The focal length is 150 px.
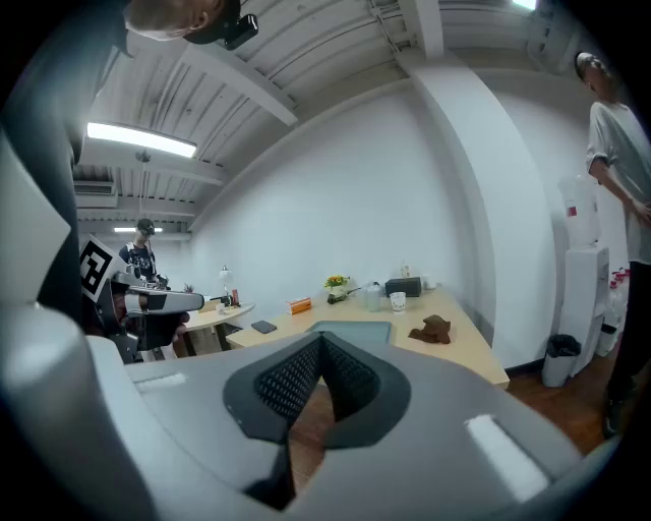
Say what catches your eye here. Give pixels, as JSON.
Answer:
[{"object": "cloth", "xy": [432, 328]}]

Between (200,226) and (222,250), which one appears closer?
(222,250)

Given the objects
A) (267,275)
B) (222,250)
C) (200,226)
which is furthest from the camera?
(200,226)

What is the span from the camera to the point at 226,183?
2.085 meters

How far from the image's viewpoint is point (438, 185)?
0.941 m

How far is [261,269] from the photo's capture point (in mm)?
1969

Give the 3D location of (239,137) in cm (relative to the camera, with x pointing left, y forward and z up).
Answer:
(120.9, 166.9, 169.8)

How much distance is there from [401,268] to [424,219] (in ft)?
1.405

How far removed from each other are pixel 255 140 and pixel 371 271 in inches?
87.48

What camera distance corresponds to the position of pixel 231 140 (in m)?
1.674

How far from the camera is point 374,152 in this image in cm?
112.4

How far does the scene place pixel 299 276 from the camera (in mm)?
1677

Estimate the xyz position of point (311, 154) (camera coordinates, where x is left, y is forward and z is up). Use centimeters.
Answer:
(13.5, 140.0, 106.9)

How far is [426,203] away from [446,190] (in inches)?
7.14

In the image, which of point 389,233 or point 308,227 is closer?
point 389,233

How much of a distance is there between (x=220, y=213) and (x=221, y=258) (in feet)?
2.737

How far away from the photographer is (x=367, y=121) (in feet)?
3.570

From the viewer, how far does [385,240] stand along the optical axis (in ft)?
3.969
